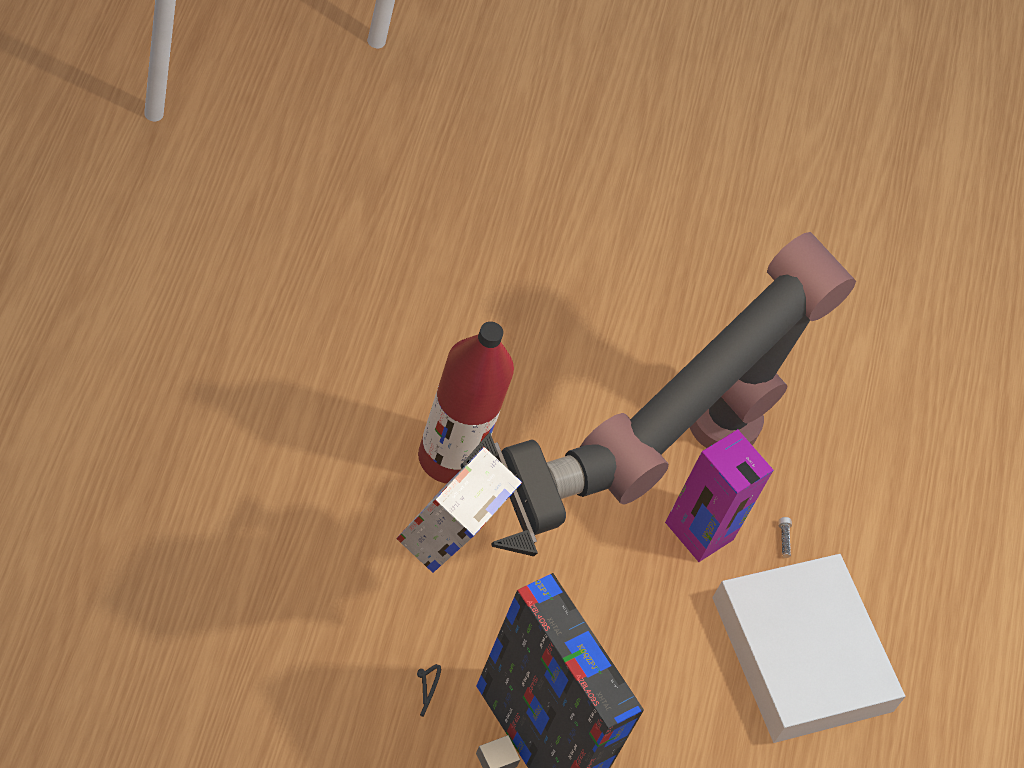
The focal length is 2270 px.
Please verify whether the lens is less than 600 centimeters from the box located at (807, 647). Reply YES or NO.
YES
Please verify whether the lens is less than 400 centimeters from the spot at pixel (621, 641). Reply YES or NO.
YES
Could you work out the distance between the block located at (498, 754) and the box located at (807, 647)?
~45 centimeters
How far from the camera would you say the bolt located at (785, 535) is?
~314 centimeters
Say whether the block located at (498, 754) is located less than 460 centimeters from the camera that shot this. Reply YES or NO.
YES
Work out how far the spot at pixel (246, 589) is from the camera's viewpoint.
~295 centimeters
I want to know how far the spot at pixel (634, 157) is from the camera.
~348 centimeters
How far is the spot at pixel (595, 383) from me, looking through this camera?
~324 centimeters
